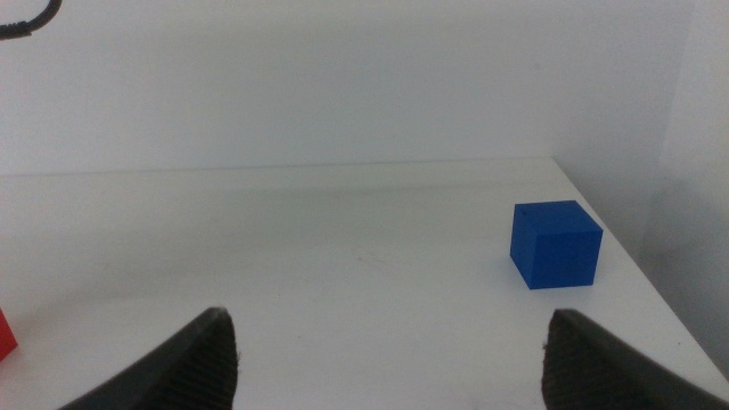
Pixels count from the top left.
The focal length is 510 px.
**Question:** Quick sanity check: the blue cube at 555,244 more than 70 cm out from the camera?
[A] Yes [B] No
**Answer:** B

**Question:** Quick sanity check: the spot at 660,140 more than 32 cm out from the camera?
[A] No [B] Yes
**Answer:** B

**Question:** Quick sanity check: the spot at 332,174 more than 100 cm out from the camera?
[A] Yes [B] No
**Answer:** B

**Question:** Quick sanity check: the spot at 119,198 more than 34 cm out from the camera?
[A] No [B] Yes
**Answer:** B

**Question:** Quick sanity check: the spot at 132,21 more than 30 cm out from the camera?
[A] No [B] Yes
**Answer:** B

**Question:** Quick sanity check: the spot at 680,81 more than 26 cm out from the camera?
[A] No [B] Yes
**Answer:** B

